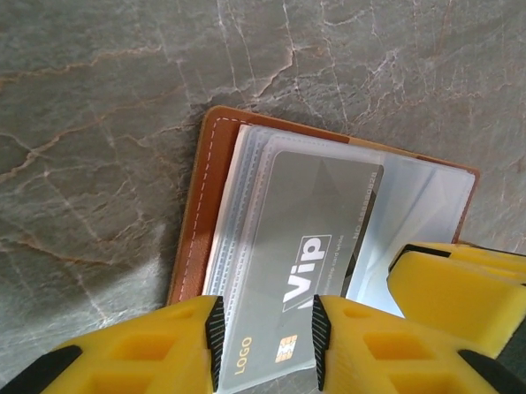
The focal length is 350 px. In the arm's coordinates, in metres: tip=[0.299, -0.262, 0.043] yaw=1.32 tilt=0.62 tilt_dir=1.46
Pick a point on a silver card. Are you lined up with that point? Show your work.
Silver card: at (312, 226)
Spot straight below the gripper: (233, 277)
Error right in the image ≈ 0.031 m
Error up in the image ≈ 0.008 m
Image right, in the arm's axes = (cos(yaw), sin(yaw)) = (cos(1.32), sin(1.32)) = (0.248, 0.969)
Image up, in the arm's axes = (-sin(yaw), cos(yaw)) = (-0.969, 0.248)
Move = error right * image right + error up * image up = 0.031 * (0.248, 0.969) + 0.008 * (-0.969, 0.248) = (0.000, 0.032) m
Target = tip + move = (0.299, -0.262) + (0.000, 0.032) = (0.299, -0.230) m
Length of the move = sqrt(0.000^2 + 0.032^2) = 0.032 m
Lined up (within 0.02 m)? 0.032 >= 0.02, so no
